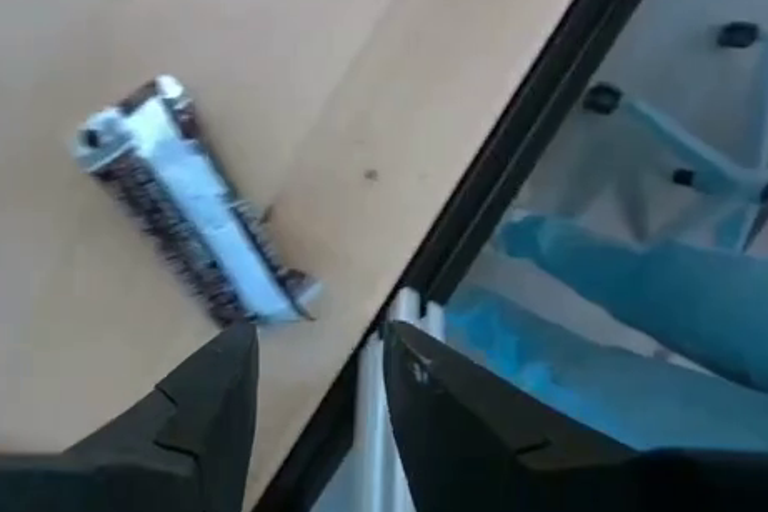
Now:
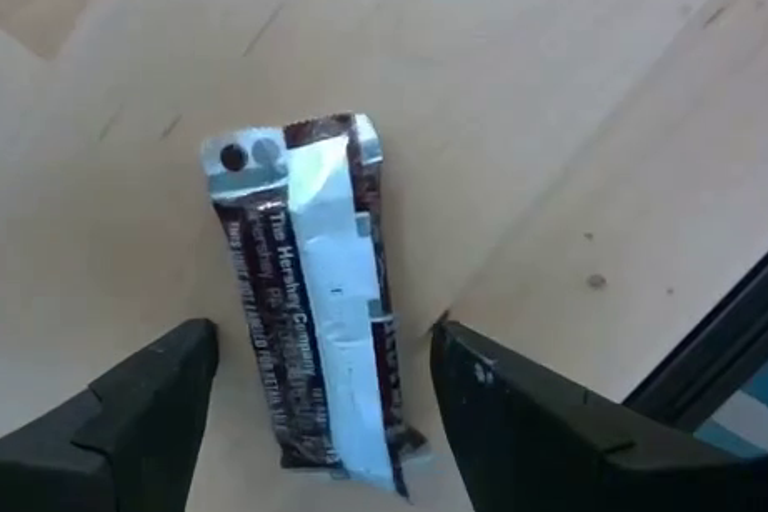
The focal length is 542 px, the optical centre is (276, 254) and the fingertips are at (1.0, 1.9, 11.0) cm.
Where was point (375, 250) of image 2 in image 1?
[210, 160]
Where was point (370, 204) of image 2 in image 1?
[193, 132]
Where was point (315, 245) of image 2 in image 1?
[169, 174]
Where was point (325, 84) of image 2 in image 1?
[145, 53]
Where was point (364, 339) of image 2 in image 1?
[229, 223]
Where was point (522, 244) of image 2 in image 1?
[314, 151]
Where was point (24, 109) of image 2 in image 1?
out of view
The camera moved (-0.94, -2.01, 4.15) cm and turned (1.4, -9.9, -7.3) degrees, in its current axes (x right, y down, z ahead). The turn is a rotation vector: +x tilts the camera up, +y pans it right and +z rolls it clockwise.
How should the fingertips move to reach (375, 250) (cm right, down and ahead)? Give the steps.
Same point in image 1: (210, 160)
Lens distortion: small
Corrected for the turn = (210, 160) rotated by (-1.4, 9.9, 7.3) degrees = (315, 172)
Disparity in y = 172 - 250 = -78 px
Pixels from centre = 172 - 254 = -82 px
Depth = (focal length * move down - pixels from centre * move ahead) / disparity = (542 * (-2.01) - (-82) * 4.15) / (-78) = (-1089.42 - (-340.3)) / (-78) = -749.12 / (-78) = 9.6 cm
Right of the camera = (x - centre x) * depth / focal length = (375 - 276) * 9.6 / 542 = 1.8 cm
Down from the camera = (y - centre y) * depth / focal length = (250 - 254) * 9.6 / 542 = -0.1 cm
Offset = (right, down, depth) - fingertips = (1.8, -0.1, 9.6) - (1.0, 1.9, 11.0) = (0.8, -2.0, -1.4) cm
Between the fingers? no
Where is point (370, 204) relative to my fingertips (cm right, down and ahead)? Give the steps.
Same point in image 1: (193, 132)
Lens distortion: small
Corrected for the turn = (193, 132) rotated by (-1.4, 9.9, 7.3) degrees = (302, 143)
Disparity in x = 302 - 370 = -68 px
Pixels from centre = 302 - 276 = 26 px
Depth = (focal length * move right - pixels from centre * move ahead) / disparity = (542 * (-0.94) - 26 * 4.15) / (-68) = (-509.48 - 107.9) / (-68) = -617.38 / (-68) = 9.1 cm
Right of the camera = (x - centre x) * depth / focal length = (370 - 276) * 9.1 / 542 = 1.6 cm
Down from the camera = (y - centre y) * depth / focal length = (204 - 254) * 9.1 / 542 = -0.8 cm
Offset = (right, down, depth) - fingertips = (1.6, -0.8, 9.1) - (1.0, 1.9, 11.0) = (0.6, -2.7, -1.9) cm
Between the fingers? no
